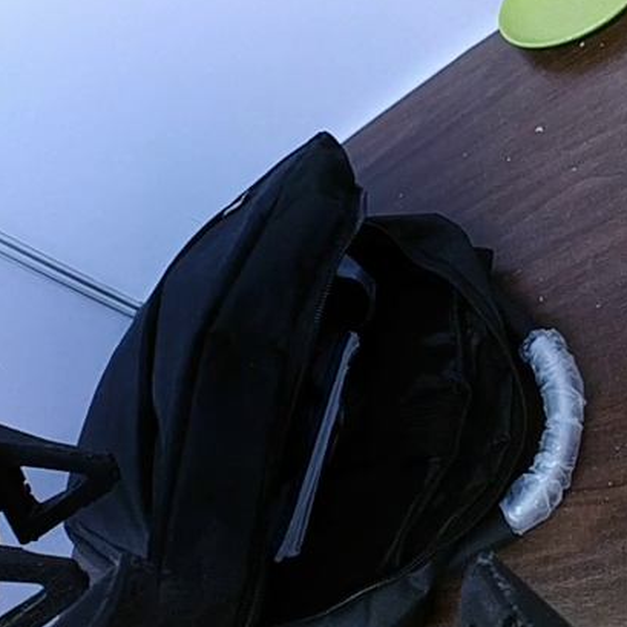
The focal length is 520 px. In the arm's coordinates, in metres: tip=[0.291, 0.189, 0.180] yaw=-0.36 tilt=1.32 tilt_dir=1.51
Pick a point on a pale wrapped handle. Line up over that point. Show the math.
Pale wrapped handle: at (546, 434)
Spot straight below the gripper: (607, 604)
Offset right in the picture ≈ -0.002 m
Offset up in the picture ≈ 0.085 m
Picture right, in the arm's axes = (cos(yaw), sin(yaw)) = (cos(-0.36), sin(-0.36)) = (0.936, -0.352)
Picture up, in the arm's axes = (-sin(yaw), cos(yaw)) = (0.352, 0.936)
Move = offset right × picture right + offset up × picture up = -0.002 × (0.936, -0.352) + 0.085 × (0.352, 0.936) = (0.028, 0.080) m
New position = tip + move = (0.291, 0.189) + (0.028, 0.080) = (0.319, 0.269) m
Length of the move = √(0.028² + 0.080²) = 0.085 m
Already lined up (within 0.02 m)? 0.085 ≥ 0.02, so no
